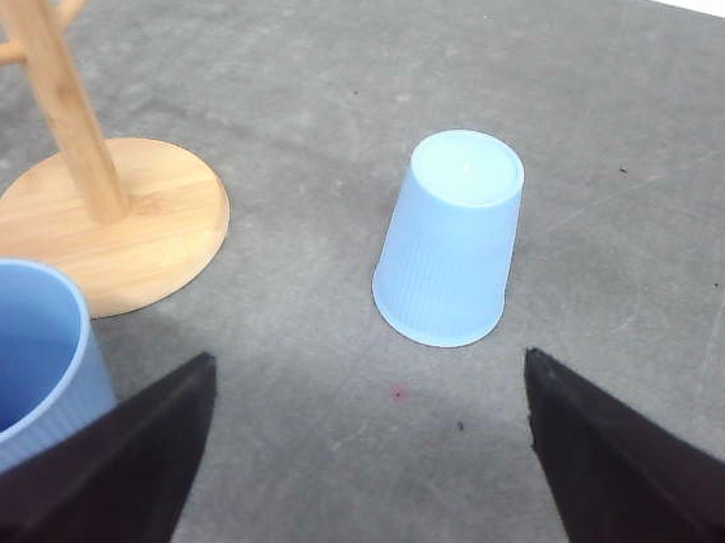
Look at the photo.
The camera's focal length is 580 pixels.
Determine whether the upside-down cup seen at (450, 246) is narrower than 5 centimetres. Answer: Nope
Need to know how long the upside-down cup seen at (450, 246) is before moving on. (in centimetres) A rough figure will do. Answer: 13 centimetres
